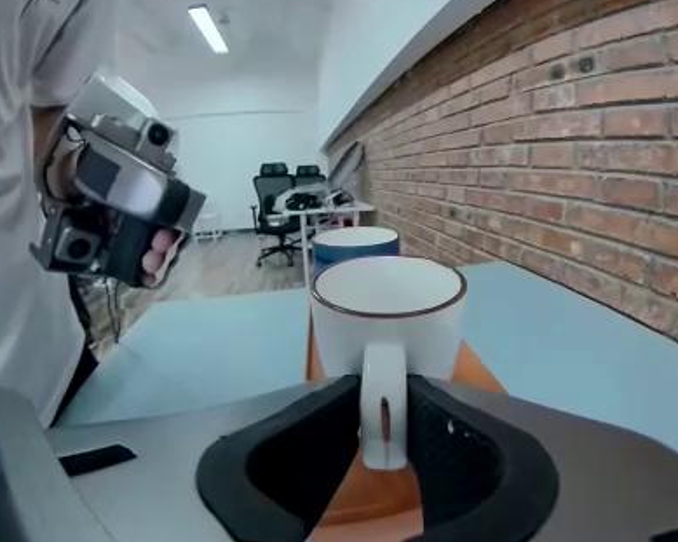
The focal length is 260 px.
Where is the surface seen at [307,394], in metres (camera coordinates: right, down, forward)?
(-0.012, 0.046, 0.094)

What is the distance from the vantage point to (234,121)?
3.826 metres

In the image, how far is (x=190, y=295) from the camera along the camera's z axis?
7.984 feet

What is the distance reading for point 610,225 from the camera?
0.969 ft

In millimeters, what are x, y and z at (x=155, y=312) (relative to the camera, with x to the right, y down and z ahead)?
(-359, 84, 478)

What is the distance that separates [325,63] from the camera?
269.4 centimetres

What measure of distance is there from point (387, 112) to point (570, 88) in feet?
3.622

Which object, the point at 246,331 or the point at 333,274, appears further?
the point at 246,331

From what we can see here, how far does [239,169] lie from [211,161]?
0.478 metres

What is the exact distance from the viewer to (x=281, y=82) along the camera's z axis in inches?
148.05

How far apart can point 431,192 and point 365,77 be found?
78.3 centimetres

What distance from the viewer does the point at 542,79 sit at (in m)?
0.360

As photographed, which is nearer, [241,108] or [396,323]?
[396,323]

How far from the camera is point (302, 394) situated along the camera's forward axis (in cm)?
9.4

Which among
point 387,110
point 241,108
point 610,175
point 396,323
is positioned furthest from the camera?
point 241,108

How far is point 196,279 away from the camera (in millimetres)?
2784

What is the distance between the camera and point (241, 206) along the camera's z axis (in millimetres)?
4318

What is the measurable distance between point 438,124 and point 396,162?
1.416 feet

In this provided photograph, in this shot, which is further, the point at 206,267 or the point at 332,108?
the point at 206,267

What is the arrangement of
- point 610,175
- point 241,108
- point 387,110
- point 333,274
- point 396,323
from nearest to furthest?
point 396,323, point 333,274, point 610,175, point 387,110, point 241,108

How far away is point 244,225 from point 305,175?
157.8 cm

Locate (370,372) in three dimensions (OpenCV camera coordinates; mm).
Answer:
(12, 40, 101)

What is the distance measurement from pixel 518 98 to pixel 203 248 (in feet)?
14.267
